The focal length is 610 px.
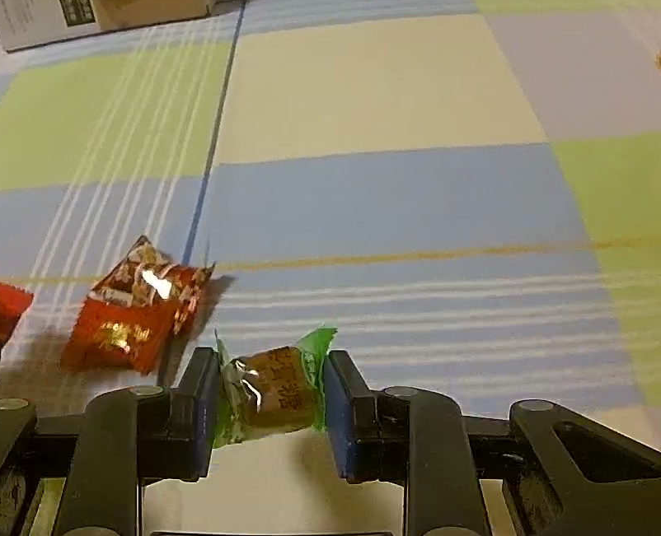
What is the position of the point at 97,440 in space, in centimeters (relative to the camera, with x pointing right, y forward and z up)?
(-3.1, 7.8, -2.4)

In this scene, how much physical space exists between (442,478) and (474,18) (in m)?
0.38

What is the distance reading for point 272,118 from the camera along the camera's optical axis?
337 mm

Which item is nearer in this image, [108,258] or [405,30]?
[108,258]

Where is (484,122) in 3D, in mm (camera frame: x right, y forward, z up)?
(81, 310, 75)

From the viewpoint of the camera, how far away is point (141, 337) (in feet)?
0.74

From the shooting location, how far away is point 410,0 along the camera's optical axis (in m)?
0.41

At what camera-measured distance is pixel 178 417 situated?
3.81 inches

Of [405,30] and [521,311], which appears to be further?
[405,30]

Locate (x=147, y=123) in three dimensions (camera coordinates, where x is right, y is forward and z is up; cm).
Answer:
(-10.8, 35.0, 8.5)

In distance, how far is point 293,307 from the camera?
0.24 meters

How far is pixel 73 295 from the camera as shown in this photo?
26.2 centimetres

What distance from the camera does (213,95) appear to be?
362 mm

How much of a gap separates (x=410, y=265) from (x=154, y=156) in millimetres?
161

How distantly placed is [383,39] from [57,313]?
0.26m

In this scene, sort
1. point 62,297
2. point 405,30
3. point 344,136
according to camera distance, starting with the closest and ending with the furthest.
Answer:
1. point 62,297
2. point 344,136
3. point 405,30

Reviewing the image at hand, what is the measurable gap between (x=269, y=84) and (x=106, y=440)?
31.3 cm

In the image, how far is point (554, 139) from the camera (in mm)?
294

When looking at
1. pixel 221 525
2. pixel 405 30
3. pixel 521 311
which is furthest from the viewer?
pixel 405 30

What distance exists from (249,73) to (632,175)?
235mm

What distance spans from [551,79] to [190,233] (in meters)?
0.22

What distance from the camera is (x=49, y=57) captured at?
43.0 centimetres

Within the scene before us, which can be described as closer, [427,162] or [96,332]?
[96,332]
